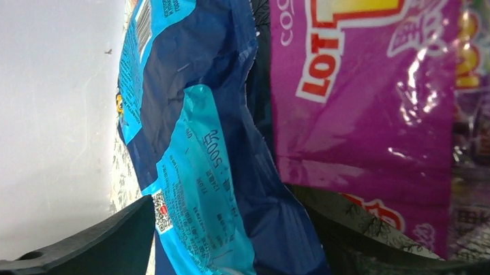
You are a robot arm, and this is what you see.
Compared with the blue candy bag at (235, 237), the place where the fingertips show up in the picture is higher.
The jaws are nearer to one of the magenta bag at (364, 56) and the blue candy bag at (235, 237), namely the blue candy bag.
